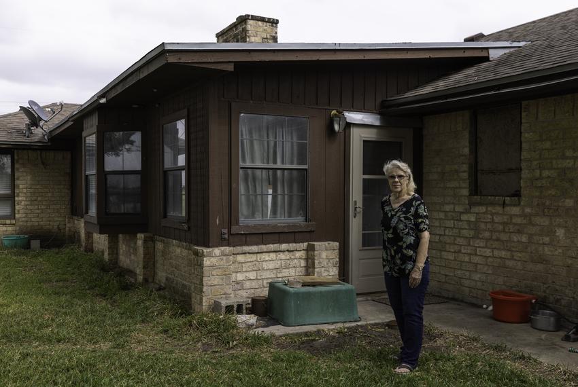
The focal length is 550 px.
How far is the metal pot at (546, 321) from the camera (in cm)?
603.5
